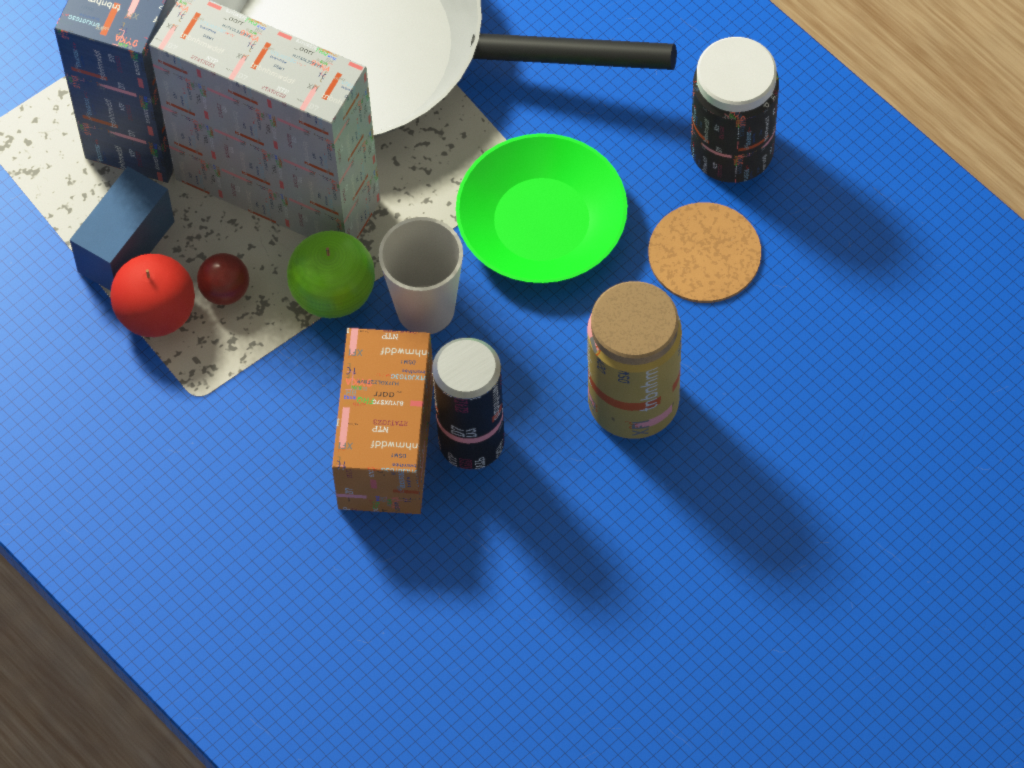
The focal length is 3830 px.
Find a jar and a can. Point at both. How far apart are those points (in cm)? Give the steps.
Jar: at (734, 110), depth ≈ 307.8 cm
Can: at (469, 403), depth ≈ 295.7 cm
Offset across the image ≈ 31.6 cm
Depth offset = 307.8 − 295.7 = 12.1 cm
Straight-line distance = √(offset across the image² + depth offset²) = √(31.6² + 12.1²) = 33.8 cm
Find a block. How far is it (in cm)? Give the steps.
Location: (122, 227)
Opposite edges: (86, 275), (159, 184)
Span in the image = √((159 − 86)² + (275 − 184)²) = 117 px
Actual span ≈ 9.6 cm
Depth = focal length × actual span ÷ span in the image = 3830 × 9.6 ÷ 117 = 314.3 cm
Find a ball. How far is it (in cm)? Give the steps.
Location: (223, 279)
Opposite edges: (197, 279), (248, 279)
Span in the image = 248 − 197 = 51 px
Actual span ≈ 4.1 cm
Depth = focal length × actual span ÷ span in the image = 3830 × 4.1 ÷ 51 = 307.9 cm
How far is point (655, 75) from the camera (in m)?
3.231
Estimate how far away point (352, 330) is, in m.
3.039
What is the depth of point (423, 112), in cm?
316.6
